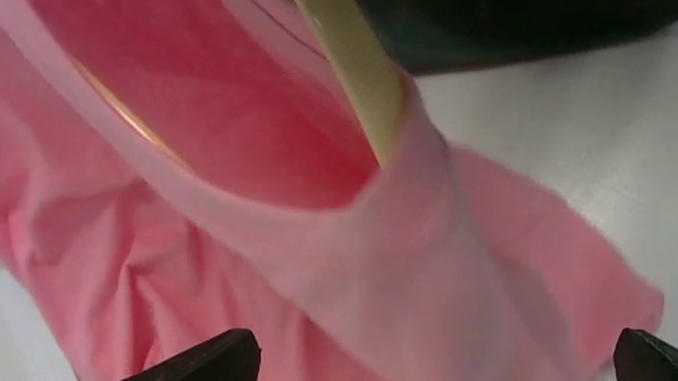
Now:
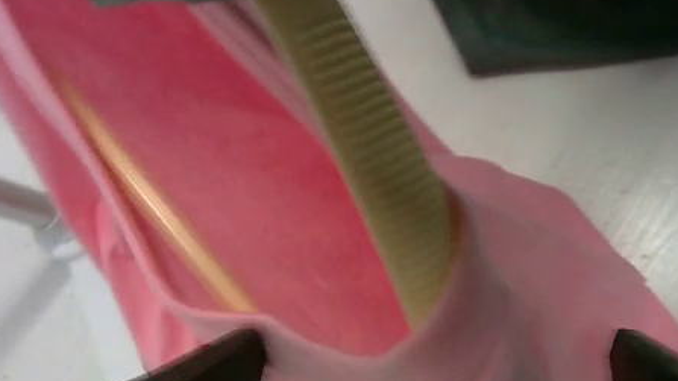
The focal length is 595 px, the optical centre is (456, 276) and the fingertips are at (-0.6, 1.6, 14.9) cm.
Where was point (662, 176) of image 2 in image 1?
[556, 159]
